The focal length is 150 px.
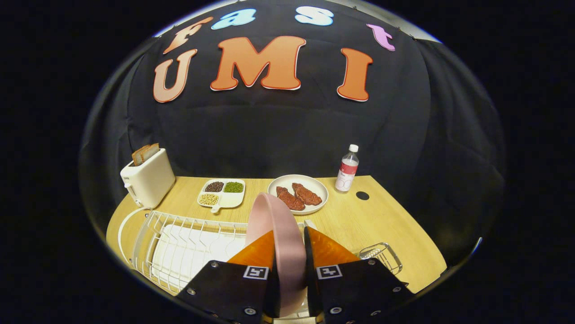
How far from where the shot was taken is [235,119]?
1.647 ft

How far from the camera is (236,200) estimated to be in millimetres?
412

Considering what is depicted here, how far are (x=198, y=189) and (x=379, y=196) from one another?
2.236 feet

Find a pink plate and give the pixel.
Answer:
(274, 225)

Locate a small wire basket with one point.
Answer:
[382, 256]

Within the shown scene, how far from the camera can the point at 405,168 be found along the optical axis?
0.642m

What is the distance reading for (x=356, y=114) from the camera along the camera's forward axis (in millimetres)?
535

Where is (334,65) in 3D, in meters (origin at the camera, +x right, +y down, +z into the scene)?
(0.168, -0.452, 0.415)

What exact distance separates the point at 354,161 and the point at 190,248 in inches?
21.33

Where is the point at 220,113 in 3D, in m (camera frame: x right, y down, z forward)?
(-0.268, -0.238, 0.480)

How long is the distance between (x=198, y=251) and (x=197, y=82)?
0.638m

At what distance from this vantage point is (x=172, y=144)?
1.696 feet

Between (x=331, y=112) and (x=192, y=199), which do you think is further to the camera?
(x=331, y=112)

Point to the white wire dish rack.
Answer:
[179, 243]

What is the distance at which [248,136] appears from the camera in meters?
0.543

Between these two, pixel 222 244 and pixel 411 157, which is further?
pixel 411 157

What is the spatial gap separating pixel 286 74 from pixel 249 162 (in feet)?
1.394

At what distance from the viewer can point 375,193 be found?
0.512 meters

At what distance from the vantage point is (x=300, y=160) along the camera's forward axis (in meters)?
0.619

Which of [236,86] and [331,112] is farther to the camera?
[331,112]

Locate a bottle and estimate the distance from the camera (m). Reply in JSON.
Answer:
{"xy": [347, 168], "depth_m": 0.452}
